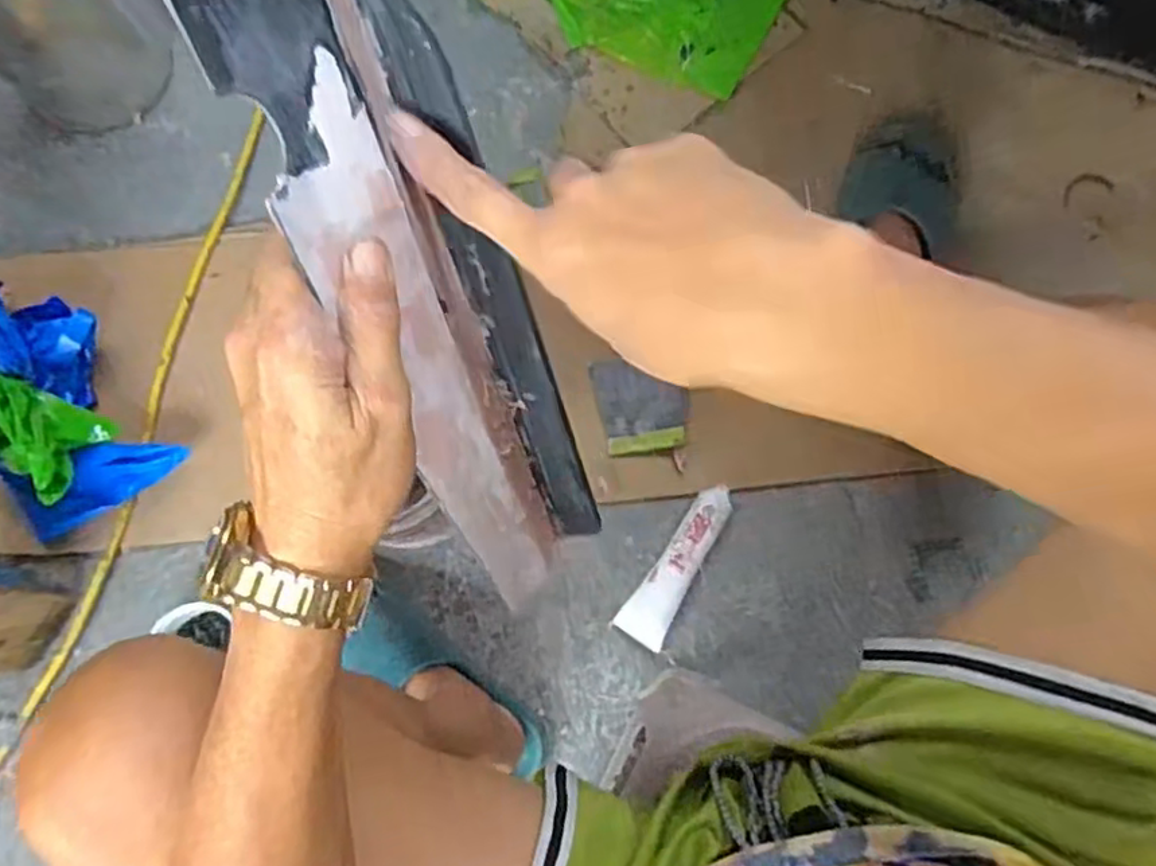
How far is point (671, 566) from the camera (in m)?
0.763
